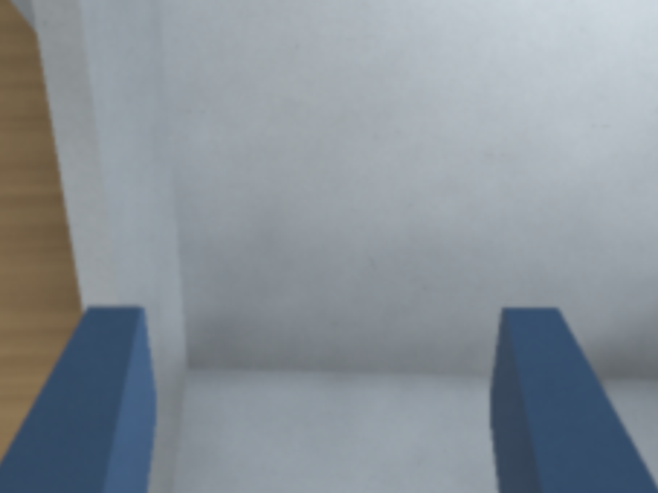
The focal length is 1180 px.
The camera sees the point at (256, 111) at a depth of 23.1 cm.
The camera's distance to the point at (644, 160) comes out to 24.0 cm.
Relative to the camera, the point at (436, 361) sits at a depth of 28.5 cm.
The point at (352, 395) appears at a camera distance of 28.2 cm.
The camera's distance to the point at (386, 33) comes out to 21.8 cm.
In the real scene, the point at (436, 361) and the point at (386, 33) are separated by 9.6 cm, point to point.
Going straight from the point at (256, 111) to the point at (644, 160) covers 8.0 cm.
